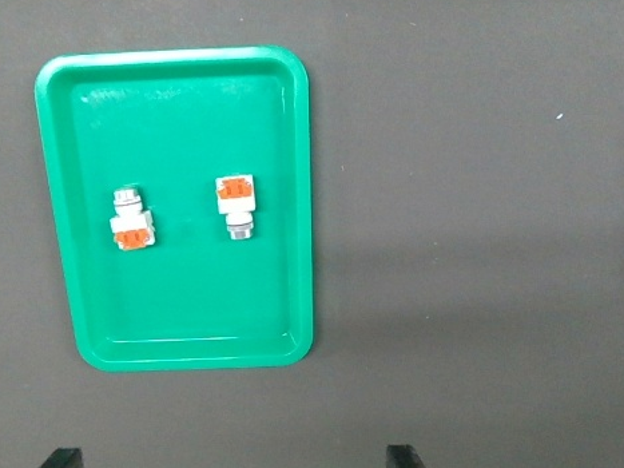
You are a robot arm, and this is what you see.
The span of the green tray from edge to edge is 26 centimetres.
The range from the camera to the green tray is 53 centimetres.
